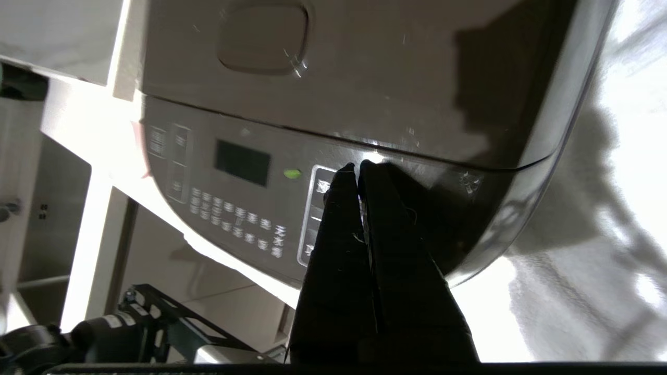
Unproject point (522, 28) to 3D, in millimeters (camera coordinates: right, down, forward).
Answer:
(57, -49, 101)

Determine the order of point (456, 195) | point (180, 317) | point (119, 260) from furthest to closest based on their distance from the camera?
point (119, 260) → point (180, 317) → point (456, 195)

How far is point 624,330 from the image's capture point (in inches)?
8.84

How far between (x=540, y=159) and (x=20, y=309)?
51.92 inches

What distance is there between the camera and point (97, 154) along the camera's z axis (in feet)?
2.393

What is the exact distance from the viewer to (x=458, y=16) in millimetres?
110

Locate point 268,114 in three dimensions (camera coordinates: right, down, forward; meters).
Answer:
(-0.031, -0.035, 0.156)

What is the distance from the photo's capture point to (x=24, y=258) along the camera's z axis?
1009 millimetres

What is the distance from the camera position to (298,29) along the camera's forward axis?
14.5 cm

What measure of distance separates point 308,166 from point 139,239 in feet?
2.627

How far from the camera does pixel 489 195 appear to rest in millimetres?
111

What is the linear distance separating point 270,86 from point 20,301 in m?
1.260

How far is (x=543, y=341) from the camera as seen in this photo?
0.249m

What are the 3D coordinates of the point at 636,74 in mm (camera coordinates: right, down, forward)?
(204, -78, 225)

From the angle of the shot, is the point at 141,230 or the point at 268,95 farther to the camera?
the point at 141,230

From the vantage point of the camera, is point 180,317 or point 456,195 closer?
point 456,195

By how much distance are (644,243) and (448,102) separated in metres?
0.211

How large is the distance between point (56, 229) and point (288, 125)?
1.249 meters

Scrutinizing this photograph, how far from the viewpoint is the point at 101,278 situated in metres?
0.744

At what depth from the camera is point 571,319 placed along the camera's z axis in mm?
240

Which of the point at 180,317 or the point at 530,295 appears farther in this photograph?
the point at 180,317

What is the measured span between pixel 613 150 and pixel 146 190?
66.8 centimetres

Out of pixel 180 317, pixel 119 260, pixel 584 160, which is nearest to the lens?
pixel 584 160
